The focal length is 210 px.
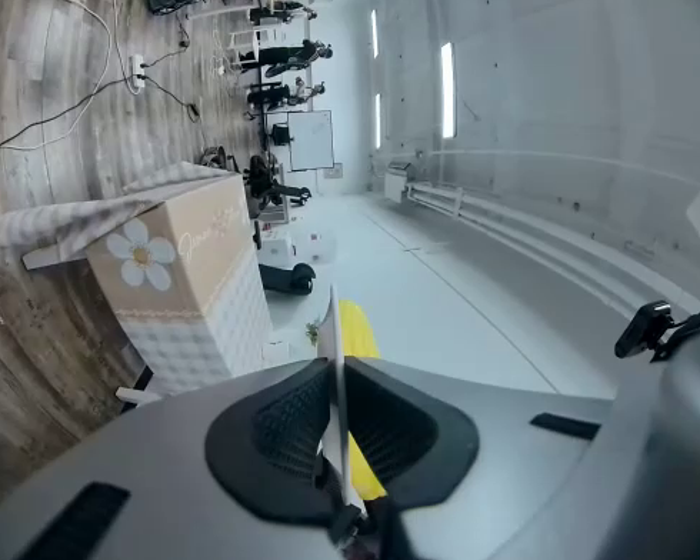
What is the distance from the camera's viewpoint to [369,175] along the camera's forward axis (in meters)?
4.673

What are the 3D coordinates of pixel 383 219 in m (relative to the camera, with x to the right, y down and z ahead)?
(0.511, -0.901, 3.116)

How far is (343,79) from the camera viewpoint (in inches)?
129.47

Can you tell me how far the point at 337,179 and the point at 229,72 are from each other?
3.088m

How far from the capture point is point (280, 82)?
303.1 centimetres

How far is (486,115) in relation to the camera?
1.955 m

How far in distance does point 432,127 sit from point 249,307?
360.0cm

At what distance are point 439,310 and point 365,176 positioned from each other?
4224mm

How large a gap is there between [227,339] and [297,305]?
0.886 m

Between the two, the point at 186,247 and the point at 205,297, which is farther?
the point at 205,297

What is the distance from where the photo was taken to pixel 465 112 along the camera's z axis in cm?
220.5

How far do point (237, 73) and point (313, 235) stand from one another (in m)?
3.121

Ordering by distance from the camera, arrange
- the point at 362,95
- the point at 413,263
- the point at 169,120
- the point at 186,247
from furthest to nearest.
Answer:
the point at 362,95
the point at 413,263
the point at 169,120
the point at 186,247

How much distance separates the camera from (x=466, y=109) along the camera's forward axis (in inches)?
85.39

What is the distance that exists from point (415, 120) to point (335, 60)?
2.168m

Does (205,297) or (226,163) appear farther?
(226,163)

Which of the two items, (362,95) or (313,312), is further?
(362,95)

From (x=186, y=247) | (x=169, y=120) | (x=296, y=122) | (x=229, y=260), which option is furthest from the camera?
(x=296, y=122)

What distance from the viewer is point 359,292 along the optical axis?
1.578m

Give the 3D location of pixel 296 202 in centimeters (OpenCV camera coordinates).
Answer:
(-107.0, -156.2, 403.8)

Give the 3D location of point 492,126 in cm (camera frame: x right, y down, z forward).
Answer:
(175.2, -176.1, 194.8)

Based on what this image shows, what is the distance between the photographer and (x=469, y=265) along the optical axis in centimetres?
188.3

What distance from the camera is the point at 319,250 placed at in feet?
6.425
